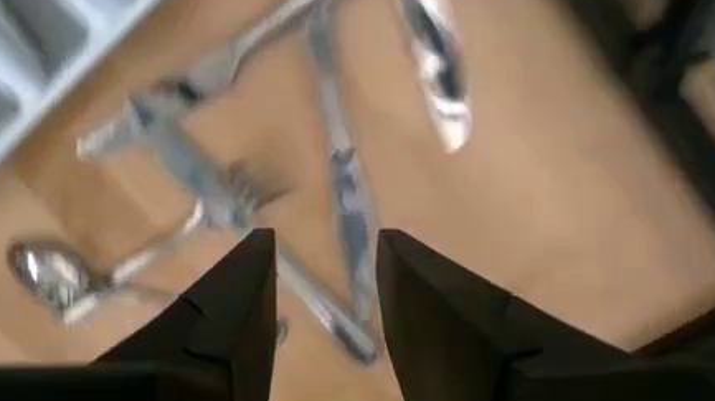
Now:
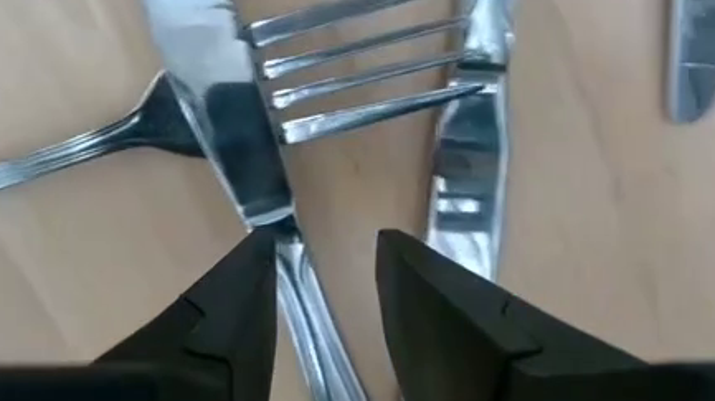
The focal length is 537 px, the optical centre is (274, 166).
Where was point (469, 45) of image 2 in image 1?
[347, 140]
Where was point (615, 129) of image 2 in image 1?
[428, 157]
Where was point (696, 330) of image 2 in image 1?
[502, 237]
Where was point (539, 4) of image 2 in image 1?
[375, 114]
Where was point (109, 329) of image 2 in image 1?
hidden
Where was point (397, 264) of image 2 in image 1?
on the gripper
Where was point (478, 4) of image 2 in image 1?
[346, 123]
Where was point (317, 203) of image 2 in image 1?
[303, 215]
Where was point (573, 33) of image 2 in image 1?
[394, 122]
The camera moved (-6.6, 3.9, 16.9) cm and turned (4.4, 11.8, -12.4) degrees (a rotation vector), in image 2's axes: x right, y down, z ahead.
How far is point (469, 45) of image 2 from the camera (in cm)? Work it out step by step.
Same point in image 1: (347, 140)
Lens distortion: small
With the camera's turn undone = (347, 140) rotated by (-4.4, -11.8, 12.4) degrees = (236, 185)
Parallax in x = 236 - 469 = -233 px
Pixels from centre = 236 - 274 = -38 px
Depth = (focal length * move right - pixels from centre * move ahead) / parallax = (537 * (-6.6) - (-38) * 16.9) / (-233) = (-3544.2 - (-642.2)) / (-233) = -2902 / (-233) = 12.5 cm
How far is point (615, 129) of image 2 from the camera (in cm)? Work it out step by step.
Same point in image 1: (428, 157)
Lens distortion: small
With the camera's turn undone = (428, 157) rotated by (-4.4, -11.8, 12.4) degrees = (309, 218)
Parallax in x = 309 - 615 = -306 px
Pixels from centre = 309 - 274 = 35 px
Depth = (focal length * move right - pixels from centre * move ahead) / parallax = (537 * (-6.6) - 35 * 16.9) / (-306) = (-3544.2 - 591.5) / (-306) = -4135.7 / (-306) = 13.5 cm
